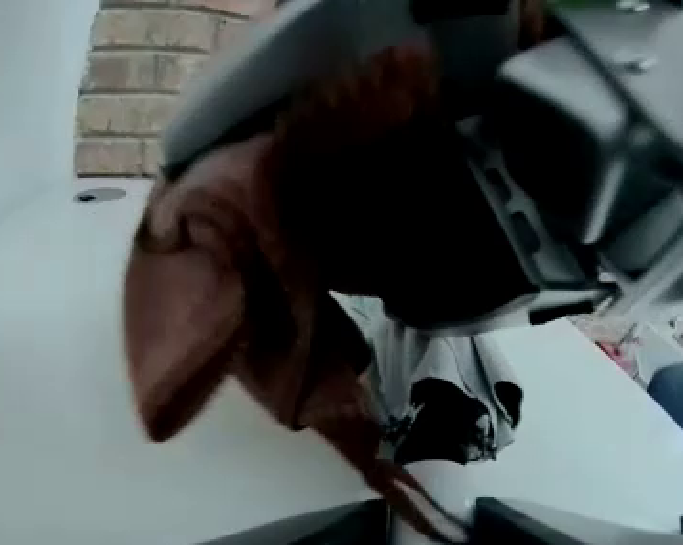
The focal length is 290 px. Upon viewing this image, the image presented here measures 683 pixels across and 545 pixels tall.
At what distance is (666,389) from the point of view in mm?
590

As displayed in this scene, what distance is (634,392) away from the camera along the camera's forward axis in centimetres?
24.6

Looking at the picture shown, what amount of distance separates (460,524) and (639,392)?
45.5 centimetres

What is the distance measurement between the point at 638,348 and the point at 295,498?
1.967 m

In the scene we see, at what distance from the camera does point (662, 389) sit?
0.604 m

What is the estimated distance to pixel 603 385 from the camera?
0.245m

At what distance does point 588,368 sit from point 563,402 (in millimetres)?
135

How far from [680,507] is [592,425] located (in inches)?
5.09

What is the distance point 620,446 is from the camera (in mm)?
152

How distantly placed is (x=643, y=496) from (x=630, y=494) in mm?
21

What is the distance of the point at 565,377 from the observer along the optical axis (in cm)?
24.0

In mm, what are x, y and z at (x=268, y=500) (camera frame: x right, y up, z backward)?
(-39, -95, -106)

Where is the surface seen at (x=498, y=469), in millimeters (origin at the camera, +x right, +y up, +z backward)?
(91, -119, -131)

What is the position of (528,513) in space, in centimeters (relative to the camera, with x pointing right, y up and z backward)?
(4.1, -5.6, -4.3)

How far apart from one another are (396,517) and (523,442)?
0.154 m

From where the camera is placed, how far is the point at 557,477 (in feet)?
0.409

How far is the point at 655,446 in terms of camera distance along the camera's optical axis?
153 mm

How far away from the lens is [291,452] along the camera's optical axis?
0.423ft
